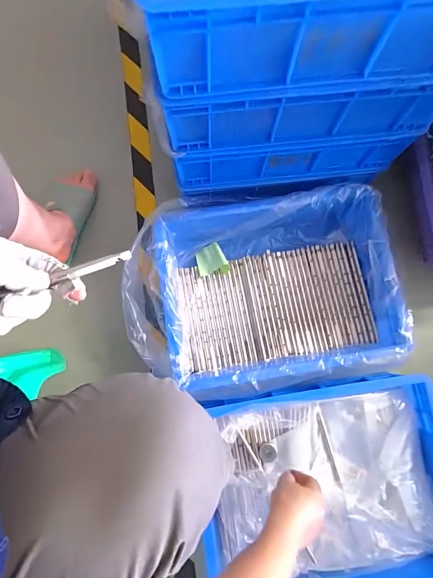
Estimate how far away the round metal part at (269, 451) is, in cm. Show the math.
Endpoints: (267, 442), (267, 463)
Actual span ≈ 3.7 cm
Span in the image = 463 - 442 = 21 px
Focal length ≈ 310 px
Depth = focal length · actual span / span in the image = 310 · 3.7 / 21 = 54.6 cm
